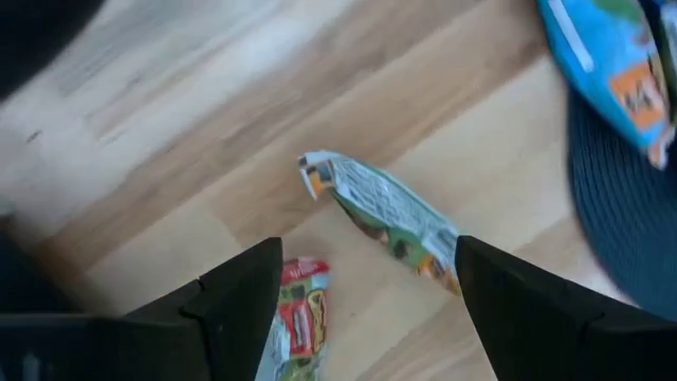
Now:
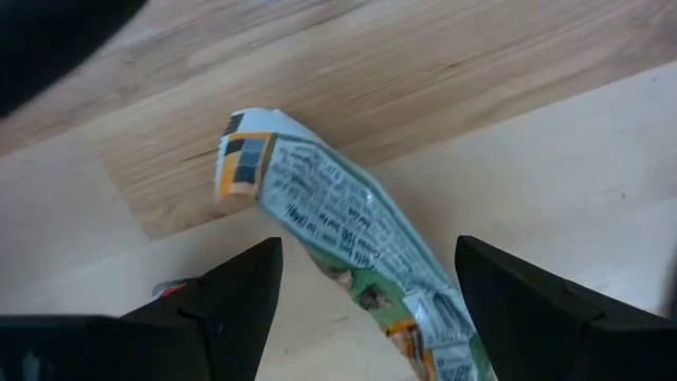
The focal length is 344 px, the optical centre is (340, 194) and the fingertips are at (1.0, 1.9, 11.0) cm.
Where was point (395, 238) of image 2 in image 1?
[405, 203]
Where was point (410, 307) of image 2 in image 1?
[427, 246]
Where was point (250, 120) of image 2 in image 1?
[310, 157]
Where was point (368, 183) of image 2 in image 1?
[383, 175]
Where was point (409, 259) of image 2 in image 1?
[417, 214]
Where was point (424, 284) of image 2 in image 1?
[430, 227]
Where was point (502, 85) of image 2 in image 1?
[438, 106]
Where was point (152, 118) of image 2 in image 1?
[244, 175]
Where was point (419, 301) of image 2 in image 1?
[430, 240]
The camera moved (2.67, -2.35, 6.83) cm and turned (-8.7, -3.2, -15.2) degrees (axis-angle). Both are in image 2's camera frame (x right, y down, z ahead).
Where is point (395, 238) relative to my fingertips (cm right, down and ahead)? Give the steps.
Match in image 1: (405, 203)
Lens distortion: small
Without the rotation = (405, 203) rotated by (8.7, 3.2, 15.2) degrees = (427, 171)
Disparity in y = 171 - 238 = -67 px
Pixels from centre = 171 - 194 = -23 px
Depth = (focal length * move down - pixels from centre * move ahead) / disparity = (344 * (-2.35) - (-23) * 6.83) / (-67) = (-808.4 - (-157.09)) / (-67) = -651.31 / (-67) = 9.7 cm
Right of the camera = (x - centre x) * depth / focal length = (395 - 340) * 9.7 / 344 = 1.6 cm
Down from the camera = (y - centre y) * depth / focal length = (238 - 194) * 9.7 / 344 = 1.2 cm
Offset = (right, down, depth) - fingertips = (1.6, 1.2, 9.7) - (1.0, 1.9, 11.0) = (0.6, -0.7, -1.3) cm
Is that point where the fingertips would close? maybe
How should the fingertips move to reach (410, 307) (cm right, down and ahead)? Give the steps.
Match in image 1: (427, 246)
Lens distortion: small
Without the rotation = (427, 246) rotated by (8.7, 3.2, 15.2) degrees = (436, 218)
Disparity in y = 218 - 307 = -89 px
Pixels from centre = 218 - 194 = 24 px
Depth = (focal length * move down - pixels from centre * move ahead) / disparity = (344 * (-2.35) - 24 * 6.83) / (-89) = (-808.4 - 163.92) / (-89) = -972.32 / (-89) = 10.9 cm
Right of the camera = (x - centre x) * depth / focal length = (410 - 340) * 10.9 / 344 = 2.2 cm
Down from the camera = (y - centre y) * depth / focal length = (307 - 194) * 10.9 / 344 = 3.6 cm
Offset = (right, down, depth) - fingertips = (2.2, 3.6, 10.9) - (1.0, 1.9, 11.0) = (1.2, 1.7, -0.1) cm
Is that point where the fingertips would close? maybe
